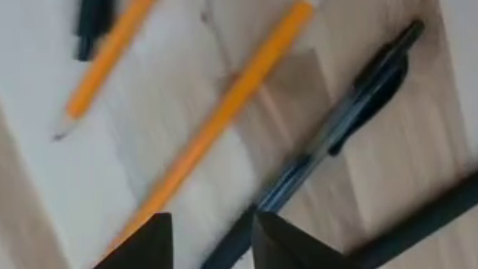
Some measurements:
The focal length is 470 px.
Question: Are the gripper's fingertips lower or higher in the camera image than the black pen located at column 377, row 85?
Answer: lower

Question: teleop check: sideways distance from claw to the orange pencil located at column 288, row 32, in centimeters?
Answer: right by 3.1 centimeters

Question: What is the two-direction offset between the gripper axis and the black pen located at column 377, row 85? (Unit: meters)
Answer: right by 0.062 meters, up by 0.022 meters

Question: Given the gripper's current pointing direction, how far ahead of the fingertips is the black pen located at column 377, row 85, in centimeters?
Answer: around 6.8 centimeters

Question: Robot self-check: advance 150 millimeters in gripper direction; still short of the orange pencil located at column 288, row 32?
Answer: no

